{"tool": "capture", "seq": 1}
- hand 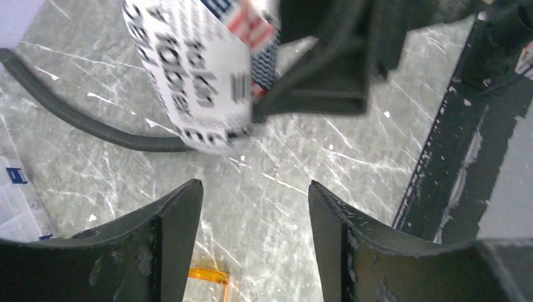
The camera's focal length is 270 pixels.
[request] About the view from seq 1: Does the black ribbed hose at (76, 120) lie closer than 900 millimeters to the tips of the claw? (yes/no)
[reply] yes
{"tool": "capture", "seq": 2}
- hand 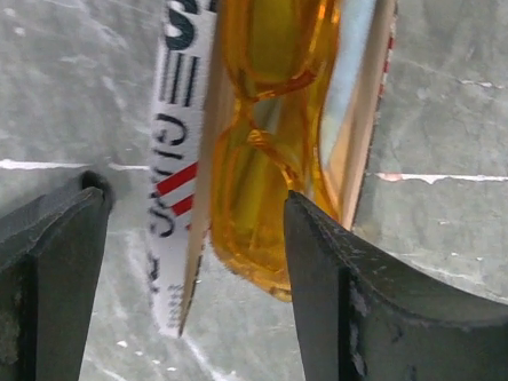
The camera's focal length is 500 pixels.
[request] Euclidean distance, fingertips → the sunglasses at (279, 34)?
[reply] 73 millimeters
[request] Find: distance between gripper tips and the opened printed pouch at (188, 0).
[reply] 58 millimeters
